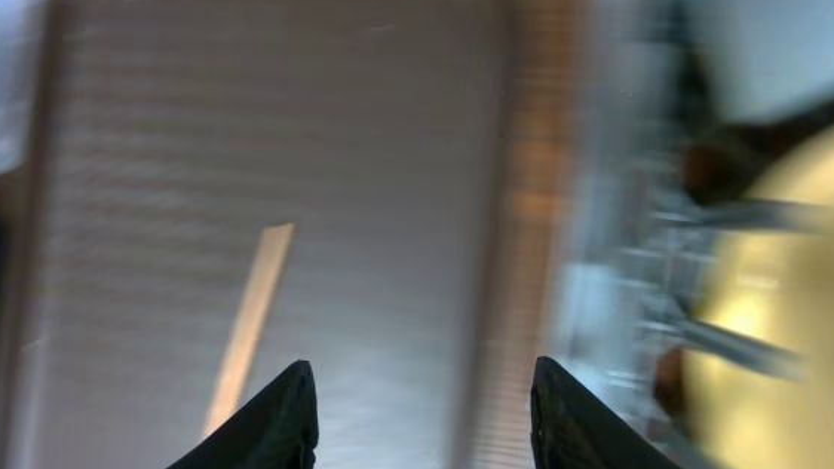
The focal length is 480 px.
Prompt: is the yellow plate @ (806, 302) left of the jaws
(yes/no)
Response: no

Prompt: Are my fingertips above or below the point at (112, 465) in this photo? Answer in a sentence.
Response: The fingertips appear above the point at (112, 465) in the photo.

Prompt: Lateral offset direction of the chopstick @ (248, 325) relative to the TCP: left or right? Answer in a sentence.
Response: Relative to my fingers, the chopstick @ (248, 325) is on my left.

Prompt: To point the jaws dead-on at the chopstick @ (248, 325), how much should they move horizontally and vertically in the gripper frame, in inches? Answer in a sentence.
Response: Aligning the claw with the chopstick @ (248, 325) in the gripper's own frame takes 3.9 inches left and 4.0 inches down.

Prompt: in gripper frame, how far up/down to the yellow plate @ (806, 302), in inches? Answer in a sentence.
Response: The TCP, moving up or down in the gripper's frame to center on the yellow plate @ (806, 302), needs to go 1.7 inches down.

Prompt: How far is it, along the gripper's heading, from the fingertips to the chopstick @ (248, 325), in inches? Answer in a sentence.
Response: Along the gripper's pointing direction, the chopstick @ (248, 325) lies ahead of the fingertips by 6.4 inches.

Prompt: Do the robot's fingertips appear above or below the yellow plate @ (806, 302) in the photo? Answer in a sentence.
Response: In the photo, the robot's fingertips are below the yellow plate @ (806, 302).

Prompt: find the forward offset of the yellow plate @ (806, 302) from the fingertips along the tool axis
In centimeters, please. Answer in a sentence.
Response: Only counting the approach direction, the yellow plate @ (806, 302) is forward of the fingertip plane by 9.9 centimeters.

